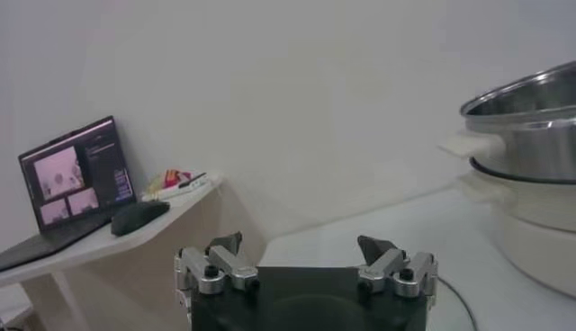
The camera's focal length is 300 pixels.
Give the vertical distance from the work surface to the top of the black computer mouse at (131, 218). 0.254 m
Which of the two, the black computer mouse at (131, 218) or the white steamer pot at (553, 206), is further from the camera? the black computer mouse
